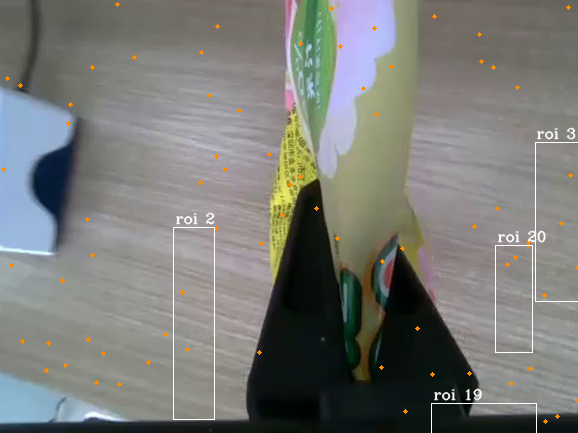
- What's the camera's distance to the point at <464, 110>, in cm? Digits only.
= 24.6
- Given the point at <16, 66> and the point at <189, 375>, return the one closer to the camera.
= point at <189, 375>
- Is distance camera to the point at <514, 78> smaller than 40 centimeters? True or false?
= true
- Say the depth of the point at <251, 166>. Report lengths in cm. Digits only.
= 27.6
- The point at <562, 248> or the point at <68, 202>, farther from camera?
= point at <68, 202>
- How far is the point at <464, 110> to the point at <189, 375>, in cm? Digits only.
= 25.7
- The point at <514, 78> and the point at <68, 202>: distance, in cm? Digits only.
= 32.9
